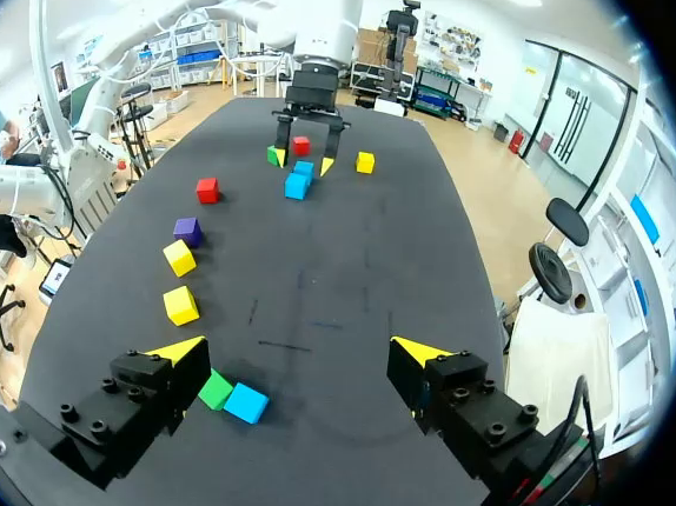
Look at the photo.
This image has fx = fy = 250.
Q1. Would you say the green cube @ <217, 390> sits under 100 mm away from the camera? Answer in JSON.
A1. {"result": false}

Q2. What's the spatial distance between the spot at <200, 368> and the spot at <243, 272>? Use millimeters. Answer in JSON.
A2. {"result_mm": 223}

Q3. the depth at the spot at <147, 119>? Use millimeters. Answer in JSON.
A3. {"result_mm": 1883}

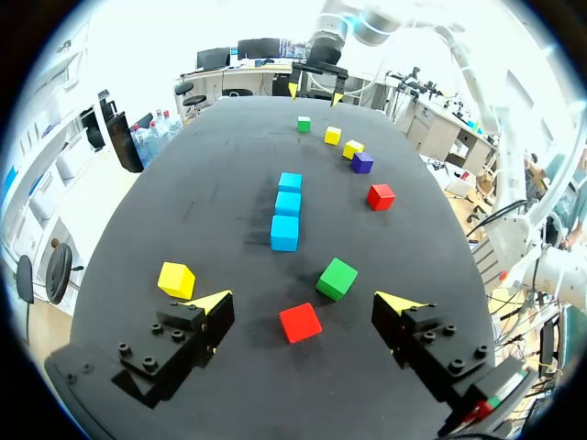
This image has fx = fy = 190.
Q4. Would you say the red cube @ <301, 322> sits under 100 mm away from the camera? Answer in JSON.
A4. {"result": false}

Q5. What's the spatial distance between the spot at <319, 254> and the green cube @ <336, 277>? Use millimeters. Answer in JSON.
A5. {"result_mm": 52}

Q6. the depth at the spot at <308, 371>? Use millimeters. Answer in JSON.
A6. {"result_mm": 147}

